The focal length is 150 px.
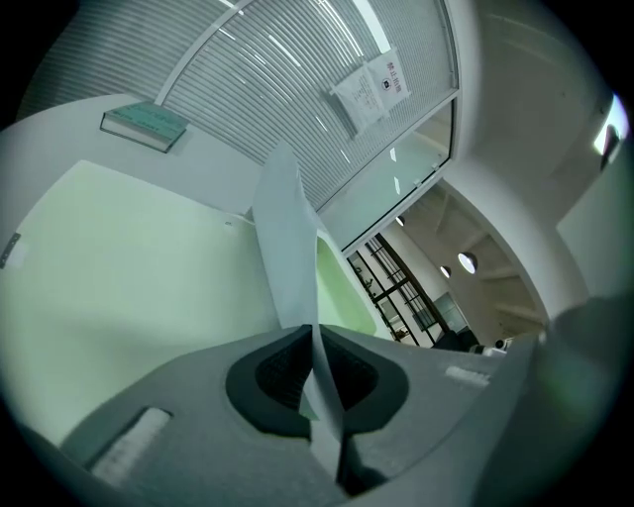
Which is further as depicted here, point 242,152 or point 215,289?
point 242,152

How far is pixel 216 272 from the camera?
0.562 ft

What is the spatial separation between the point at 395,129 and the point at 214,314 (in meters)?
1.327

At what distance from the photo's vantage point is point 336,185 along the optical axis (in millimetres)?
1040

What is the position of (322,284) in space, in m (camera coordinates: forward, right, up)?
(0.341, 0.016, -0.077)

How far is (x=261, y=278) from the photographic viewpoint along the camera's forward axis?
0.730 feet

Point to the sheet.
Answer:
(286,233)

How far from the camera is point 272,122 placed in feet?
1.796

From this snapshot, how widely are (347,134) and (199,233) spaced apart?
940 mm

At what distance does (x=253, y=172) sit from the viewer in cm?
52.5

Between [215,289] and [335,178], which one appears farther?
[335,178]

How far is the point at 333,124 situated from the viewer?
664 mm

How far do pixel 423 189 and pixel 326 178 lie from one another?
1473mm

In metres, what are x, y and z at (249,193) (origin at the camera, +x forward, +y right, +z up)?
(0.393, -0.190, 0.167)

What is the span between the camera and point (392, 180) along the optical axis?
4.992ft

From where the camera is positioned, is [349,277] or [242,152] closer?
[349,277]

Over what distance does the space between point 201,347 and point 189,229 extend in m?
0.157

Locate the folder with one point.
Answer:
(129,267)

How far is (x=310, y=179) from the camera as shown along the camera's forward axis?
35.67 inches
